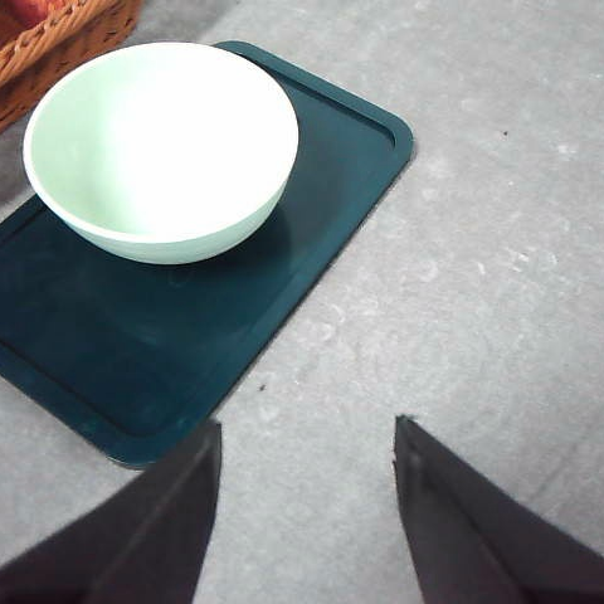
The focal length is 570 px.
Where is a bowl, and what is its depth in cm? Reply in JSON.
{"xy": [161, 147], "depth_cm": 33.7}
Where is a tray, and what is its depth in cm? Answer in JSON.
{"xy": [130, 349], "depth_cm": 29.3}
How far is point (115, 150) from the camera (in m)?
0.324
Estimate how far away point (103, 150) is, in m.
0.318
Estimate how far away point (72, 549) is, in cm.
7.5
